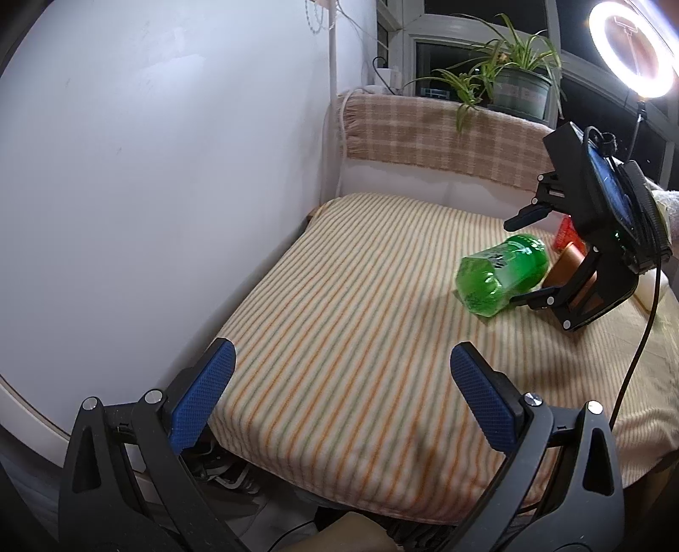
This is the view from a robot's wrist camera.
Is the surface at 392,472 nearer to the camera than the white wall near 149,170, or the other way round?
the surface at 392,472

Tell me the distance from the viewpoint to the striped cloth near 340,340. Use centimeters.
22 centimeters

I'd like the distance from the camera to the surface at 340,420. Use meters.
0.16 meters

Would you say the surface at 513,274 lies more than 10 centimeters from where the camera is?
yes

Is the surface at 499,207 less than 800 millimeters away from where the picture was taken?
yes

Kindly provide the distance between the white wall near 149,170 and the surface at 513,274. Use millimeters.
344 millimeters

